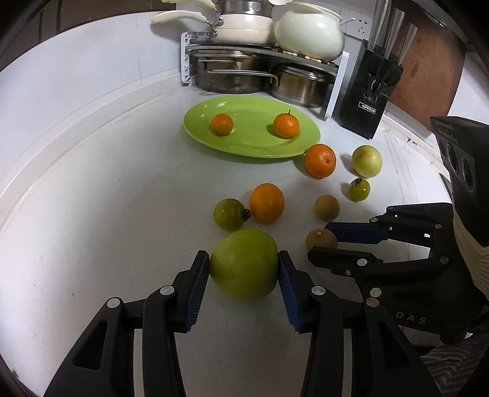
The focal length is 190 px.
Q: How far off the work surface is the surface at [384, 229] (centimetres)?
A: 5.2 centimetres
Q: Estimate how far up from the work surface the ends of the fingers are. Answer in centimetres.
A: 2.5 centimetres
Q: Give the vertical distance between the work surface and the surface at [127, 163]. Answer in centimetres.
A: 0.0 centimetres
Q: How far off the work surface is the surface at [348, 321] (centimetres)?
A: 7.4 centimetres
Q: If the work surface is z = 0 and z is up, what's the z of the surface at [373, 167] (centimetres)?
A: 3.0 centimetres
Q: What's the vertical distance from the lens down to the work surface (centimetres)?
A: 14.9 centimetres
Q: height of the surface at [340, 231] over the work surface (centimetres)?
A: 2.5 centimetres
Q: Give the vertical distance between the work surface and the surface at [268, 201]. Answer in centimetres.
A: 2.6 centimetres
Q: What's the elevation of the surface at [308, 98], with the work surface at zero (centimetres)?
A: 2.7 centimetres
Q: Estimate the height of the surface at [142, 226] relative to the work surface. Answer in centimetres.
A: 0.0 centimetres
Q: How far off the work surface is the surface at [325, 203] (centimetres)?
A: 2.1 centimetres
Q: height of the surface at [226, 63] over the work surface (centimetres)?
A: 8.3 centimetres
